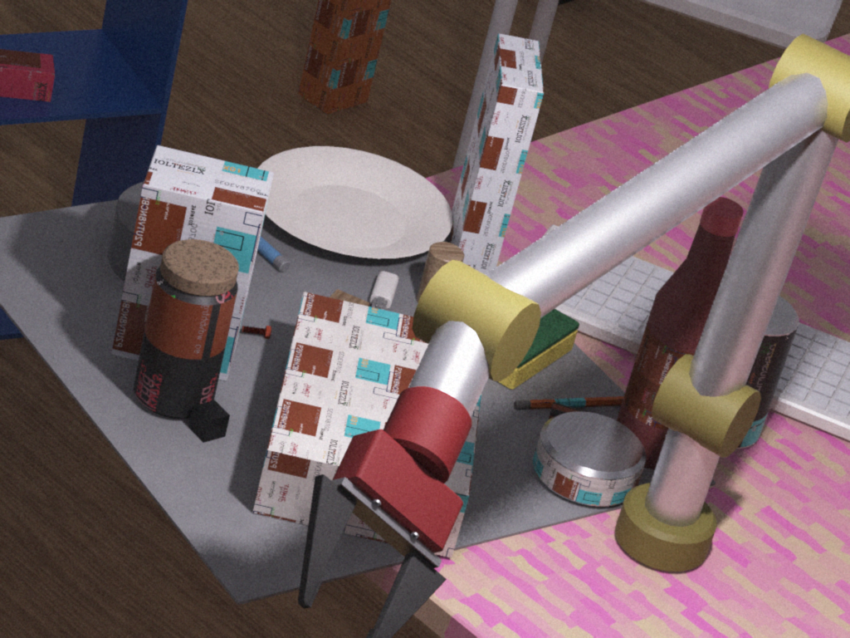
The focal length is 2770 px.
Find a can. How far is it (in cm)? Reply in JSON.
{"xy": [588, 458], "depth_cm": 214.4}
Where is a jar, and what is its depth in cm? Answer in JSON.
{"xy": [186, 327], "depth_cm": 207.7}
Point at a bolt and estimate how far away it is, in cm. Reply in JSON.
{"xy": [258, 331], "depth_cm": 224.2}
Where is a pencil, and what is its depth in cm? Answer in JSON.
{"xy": [569, 402], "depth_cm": 225.3}
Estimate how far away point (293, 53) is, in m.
4.15
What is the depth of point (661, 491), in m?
2.09
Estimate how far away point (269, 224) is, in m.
2.39
